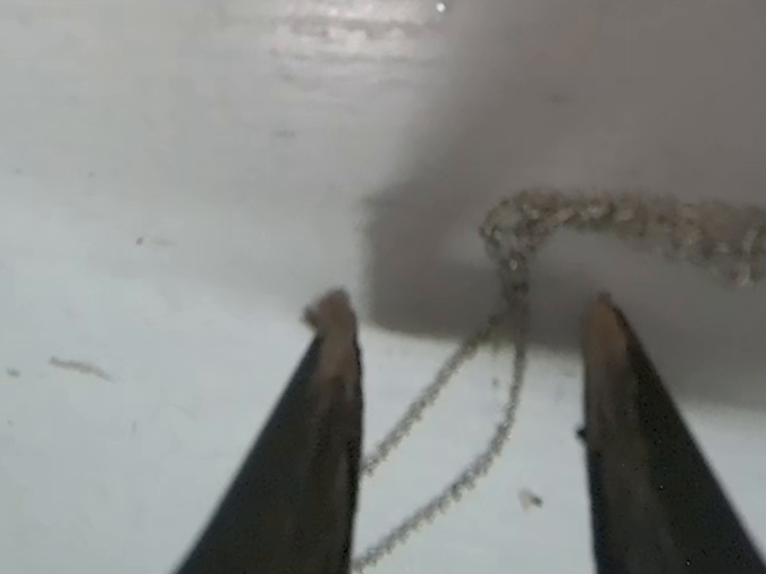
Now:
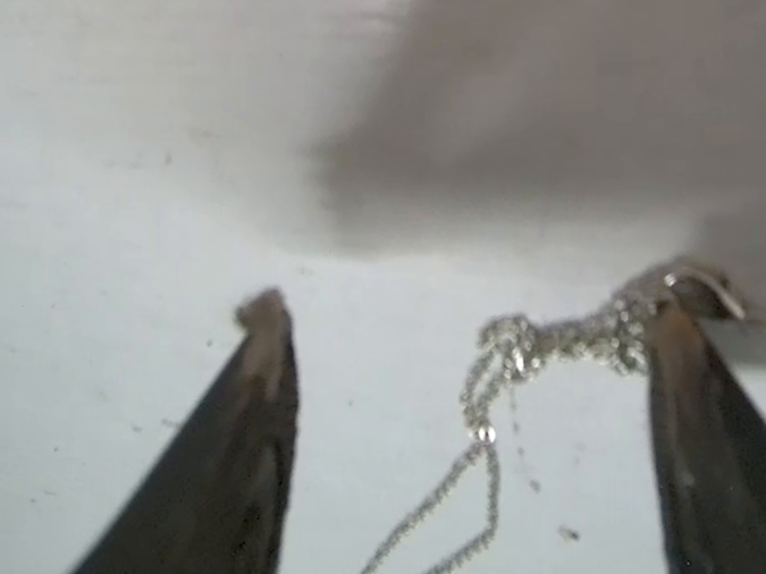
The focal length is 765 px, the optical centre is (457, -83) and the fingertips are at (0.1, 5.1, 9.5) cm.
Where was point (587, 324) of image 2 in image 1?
[634, 197]
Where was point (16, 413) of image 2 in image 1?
out of view
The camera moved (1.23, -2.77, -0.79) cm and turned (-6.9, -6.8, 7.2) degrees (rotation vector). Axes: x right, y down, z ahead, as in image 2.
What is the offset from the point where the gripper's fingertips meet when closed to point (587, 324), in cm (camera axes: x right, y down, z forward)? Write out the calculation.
In image 1: (634, 197)
Lens distortion: small
Without the rotation = (634, 197) rotated by (6.9, 6.8, -7.2) degrees = (753, 75)
Disparity in y = 75 − 324 = -249 px
Pixels from centre = 75 − (-83) = 158 px
Depth = (focal length × move down − pixels from centre × move ahead) / disparity = (765 × (-2.77) − 158 × (-0.79)) / (-249) = (-2119.05 − (-124.82)) / (-249) = -1994.23 / (-249) = 8.0 cm
Right of the camera ≈ 1.4 cm
Down from the camera ≈ 4.0 cm
Offset = (right, down, depth) − fingertips = (1.4, 4.0, 8.0) − (0.1, 5.1, 9.5) = (1.3, -1.1, -1.5) cm
Between the fingers? maybe
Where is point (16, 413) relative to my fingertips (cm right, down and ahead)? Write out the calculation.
In image 1: out of view, so can't triangulate
Estimated depth ≈ 14.0 cm
Right of the camera ≈ -8.1 cm
Down from the camera ≈ 8.5 cm
Offset = (right, down, depth) − fingertips = (-8.1, 8.5, 14.0) − (0.1, 5.1, 9.5) = (-8.2, 3.4, 4.5) cm
Between the fingers? no
